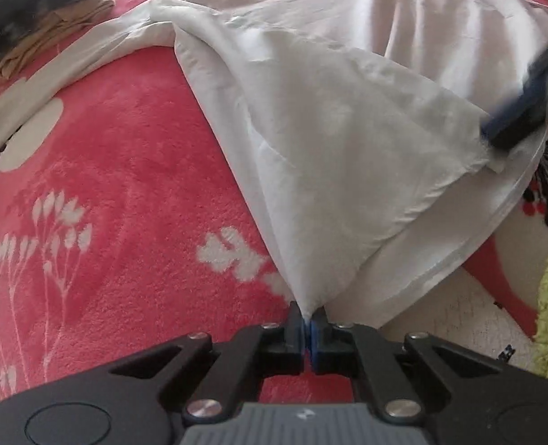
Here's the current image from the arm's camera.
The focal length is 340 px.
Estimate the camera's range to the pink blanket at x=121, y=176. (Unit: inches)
around 8.4 inches
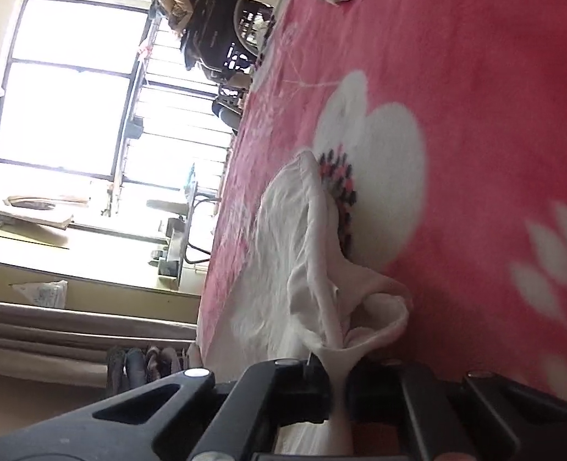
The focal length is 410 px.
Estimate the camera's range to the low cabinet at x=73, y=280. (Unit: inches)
around 78.1 inches
